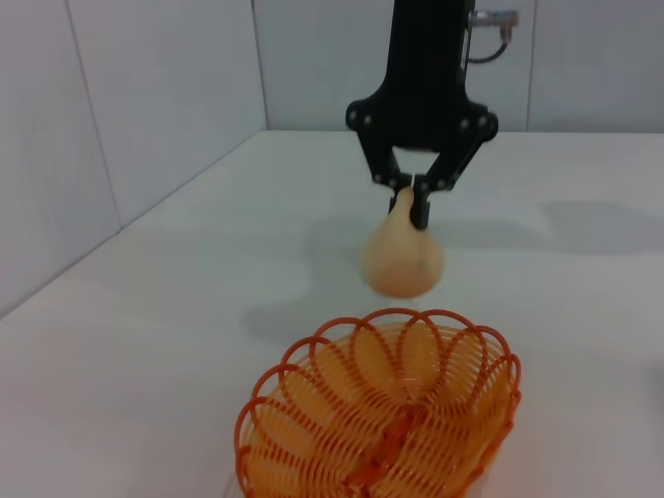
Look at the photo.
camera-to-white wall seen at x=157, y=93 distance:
27.3 inches
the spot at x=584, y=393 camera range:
15.7 inches
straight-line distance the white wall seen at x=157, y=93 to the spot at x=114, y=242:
6.8 inches
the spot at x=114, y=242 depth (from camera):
25.2 inches
